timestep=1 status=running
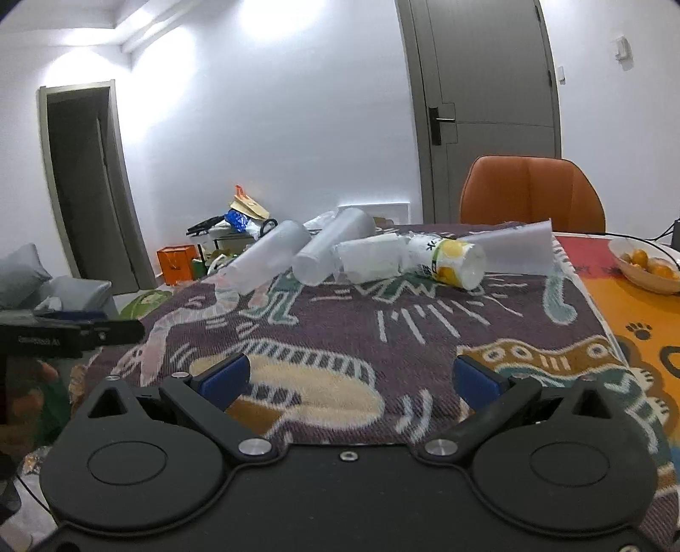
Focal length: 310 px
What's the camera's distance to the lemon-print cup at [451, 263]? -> 37.8 centimeters
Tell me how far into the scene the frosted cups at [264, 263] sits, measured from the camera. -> 47.2 centimeters
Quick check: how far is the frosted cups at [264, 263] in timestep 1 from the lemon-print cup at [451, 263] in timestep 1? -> 27.2 centimeters
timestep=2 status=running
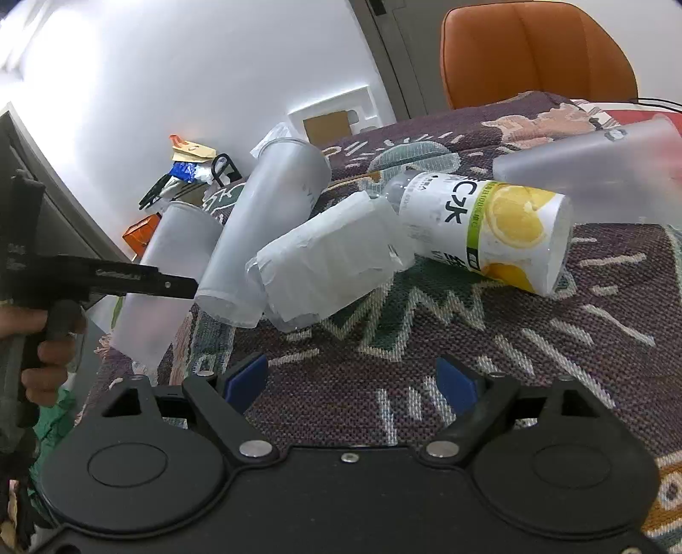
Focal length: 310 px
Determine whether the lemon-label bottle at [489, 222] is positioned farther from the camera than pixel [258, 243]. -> no
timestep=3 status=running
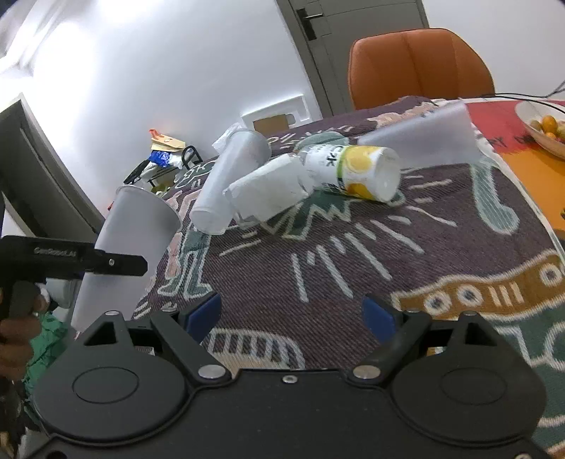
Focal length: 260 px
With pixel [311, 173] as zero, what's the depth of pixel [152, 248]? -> -9.6 centimeters
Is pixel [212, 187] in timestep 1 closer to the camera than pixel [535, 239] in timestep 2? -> no
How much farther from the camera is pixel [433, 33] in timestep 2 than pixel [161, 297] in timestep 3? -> 79.6 centimeters
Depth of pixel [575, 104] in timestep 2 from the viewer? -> 28.7 centimeters
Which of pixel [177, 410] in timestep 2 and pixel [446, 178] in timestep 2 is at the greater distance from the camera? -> pixel [446, 178] in timestep 2
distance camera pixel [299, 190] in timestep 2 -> 27.7 centimeters
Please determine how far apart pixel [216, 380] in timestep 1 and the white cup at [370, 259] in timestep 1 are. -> 33.5 centimeters
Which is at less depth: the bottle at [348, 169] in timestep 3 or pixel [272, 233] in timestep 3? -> the bottle at [348, 169] in timestep 3
